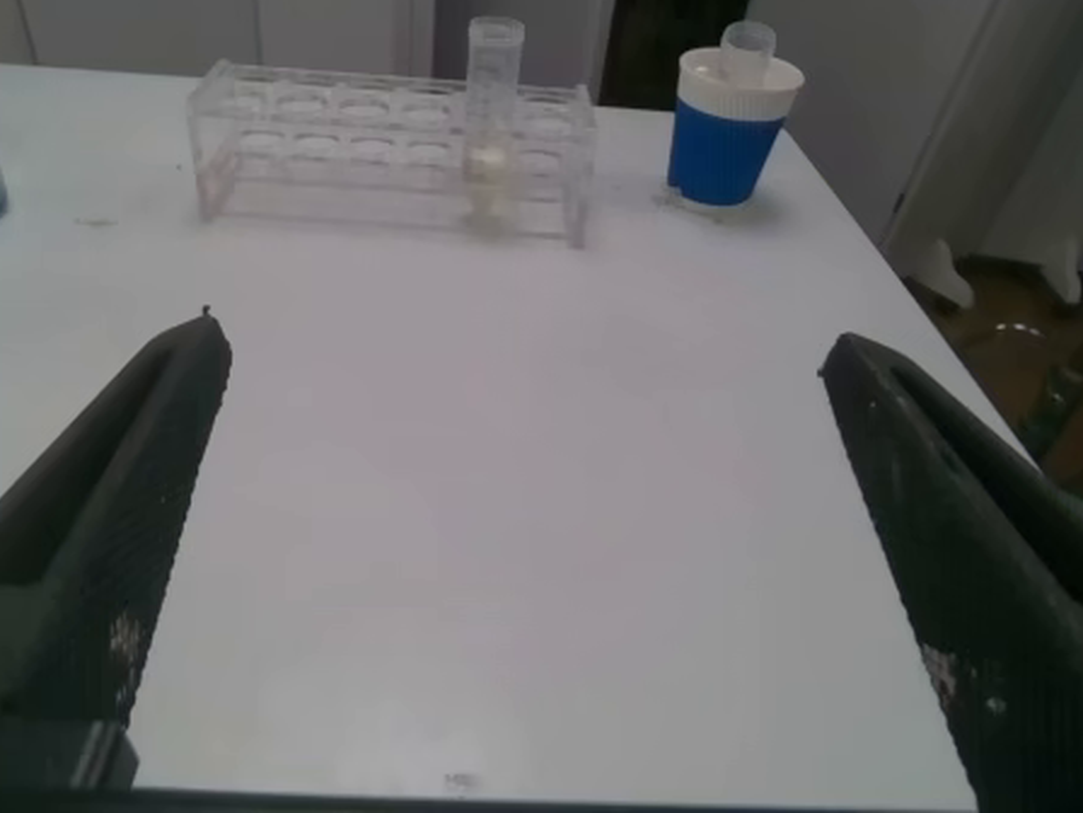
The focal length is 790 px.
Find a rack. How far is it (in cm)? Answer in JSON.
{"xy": [390, 148], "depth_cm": 50.5}
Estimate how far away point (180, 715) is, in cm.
25.1
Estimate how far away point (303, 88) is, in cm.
50.0
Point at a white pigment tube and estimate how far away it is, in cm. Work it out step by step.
Location: (496, 119)
Edges: (486, 233), (495, 18)
Span in the image = √((495 - 486)² + (233 - 18)²) = 215 px
Physical span ≈ 12.3 cm
Distance from the camera = focal length × physical span / span in the image = 790 × 12.3 / 215 = 45.2 cm
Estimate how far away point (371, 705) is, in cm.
25.7
